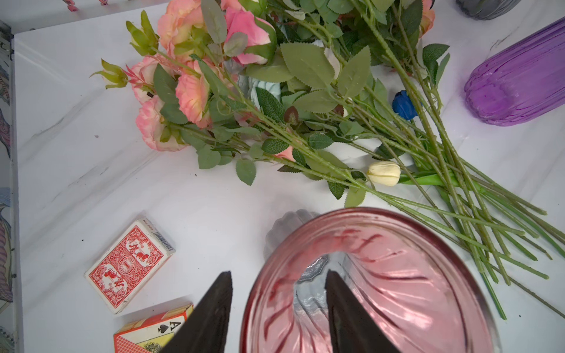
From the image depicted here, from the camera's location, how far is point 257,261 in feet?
0.912

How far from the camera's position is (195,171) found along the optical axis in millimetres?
299

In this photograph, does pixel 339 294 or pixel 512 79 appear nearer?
pixel 339 294

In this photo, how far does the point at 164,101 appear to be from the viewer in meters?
0.254

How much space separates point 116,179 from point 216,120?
0.186m

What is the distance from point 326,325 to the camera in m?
0.092

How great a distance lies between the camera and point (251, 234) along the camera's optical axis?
0.285 metres

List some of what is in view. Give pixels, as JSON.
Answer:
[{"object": "vase", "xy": [397, 275]}]

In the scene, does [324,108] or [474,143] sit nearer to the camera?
[324,108]

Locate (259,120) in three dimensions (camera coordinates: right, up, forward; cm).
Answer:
(-2.5, 5.9, 24.3)

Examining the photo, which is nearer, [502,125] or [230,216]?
[230,216]

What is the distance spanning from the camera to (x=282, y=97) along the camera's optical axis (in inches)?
9.29

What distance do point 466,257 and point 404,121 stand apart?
0.203 meters

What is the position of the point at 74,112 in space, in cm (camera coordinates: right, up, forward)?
(-32.2, 8.7, 30.9)

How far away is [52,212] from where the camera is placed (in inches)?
11.16

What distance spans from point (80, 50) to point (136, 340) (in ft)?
1.383

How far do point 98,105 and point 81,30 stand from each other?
0.139 meters

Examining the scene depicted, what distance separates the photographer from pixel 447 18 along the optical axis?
35.4cm
